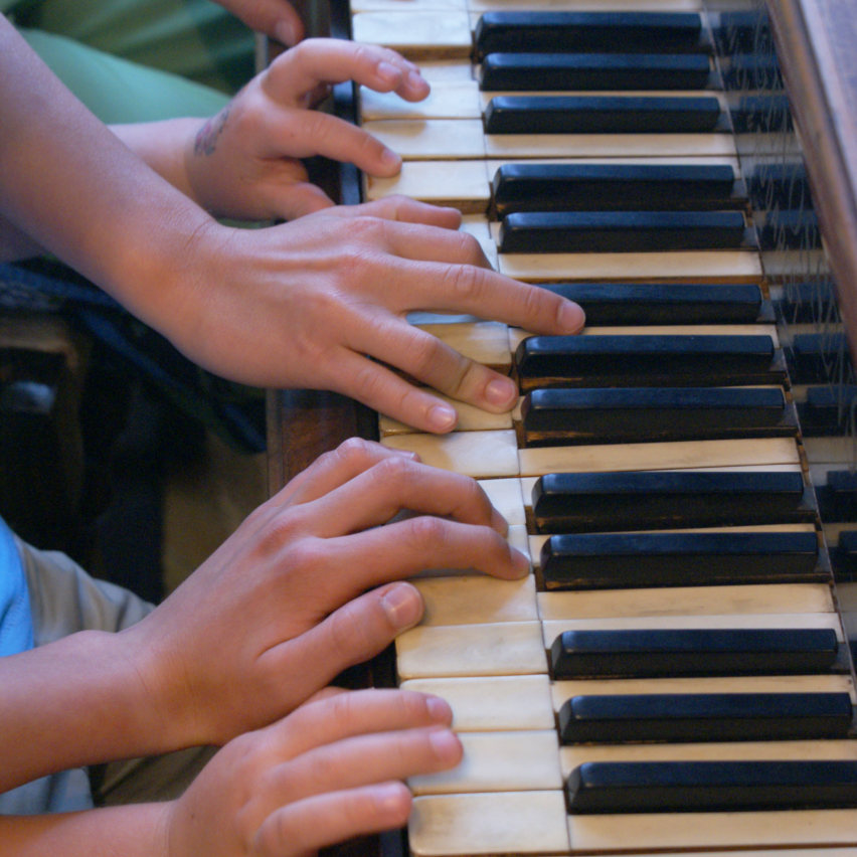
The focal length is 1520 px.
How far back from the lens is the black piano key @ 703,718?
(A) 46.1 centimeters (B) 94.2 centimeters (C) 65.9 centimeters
A
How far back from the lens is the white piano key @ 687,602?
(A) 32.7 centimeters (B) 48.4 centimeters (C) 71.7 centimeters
B
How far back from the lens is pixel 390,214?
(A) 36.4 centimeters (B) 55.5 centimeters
B
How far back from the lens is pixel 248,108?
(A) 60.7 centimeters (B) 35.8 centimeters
A
